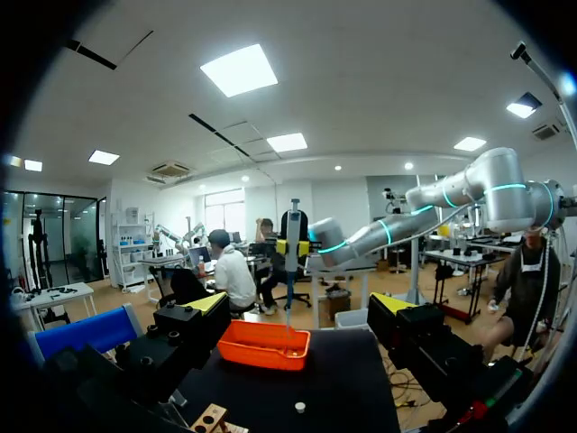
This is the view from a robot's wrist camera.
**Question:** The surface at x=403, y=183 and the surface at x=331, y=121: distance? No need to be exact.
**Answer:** 3.7 meters

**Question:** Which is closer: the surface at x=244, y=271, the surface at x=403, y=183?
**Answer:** the surface at x=244, y=271

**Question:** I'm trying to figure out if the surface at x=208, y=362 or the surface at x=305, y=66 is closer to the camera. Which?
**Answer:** the surface at x=208, y=362

